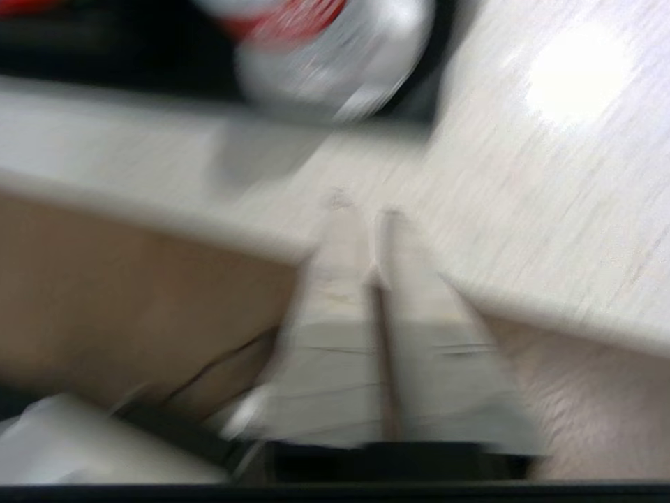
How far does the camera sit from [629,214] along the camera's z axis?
0.214 m

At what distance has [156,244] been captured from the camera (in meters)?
1.089

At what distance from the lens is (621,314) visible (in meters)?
0.215

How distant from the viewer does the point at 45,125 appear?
0.332 m

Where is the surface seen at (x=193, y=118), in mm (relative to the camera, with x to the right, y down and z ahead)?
(-92, -86, 292)

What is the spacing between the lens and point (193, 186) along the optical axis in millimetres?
293

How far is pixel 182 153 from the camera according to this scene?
0.295 m

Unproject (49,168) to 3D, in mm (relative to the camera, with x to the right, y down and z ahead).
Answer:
(-211, -61, 329)

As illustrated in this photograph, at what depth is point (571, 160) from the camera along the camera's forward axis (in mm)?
222

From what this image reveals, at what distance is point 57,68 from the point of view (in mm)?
312

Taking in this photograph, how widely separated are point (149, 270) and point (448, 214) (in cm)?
99.5

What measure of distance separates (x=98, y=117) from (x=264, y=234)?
156 mm

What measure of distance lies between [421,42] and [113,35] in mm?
168

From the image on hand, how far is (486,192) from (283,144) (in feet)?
0.397

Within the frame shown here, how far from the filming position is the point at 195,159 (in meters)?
0.292

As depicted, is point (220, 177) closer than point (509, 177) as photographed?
No

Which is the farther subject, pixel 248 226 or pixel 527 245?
pixel 248 226

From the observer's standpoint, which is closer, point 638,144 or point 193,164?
point 638,144

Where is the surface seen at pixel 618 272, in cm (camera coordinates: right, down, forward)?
(13.6, 1.0, 21.5)

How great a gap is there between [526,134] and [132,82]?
0.802 feet

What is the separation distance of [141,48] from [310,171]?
4.78 inches
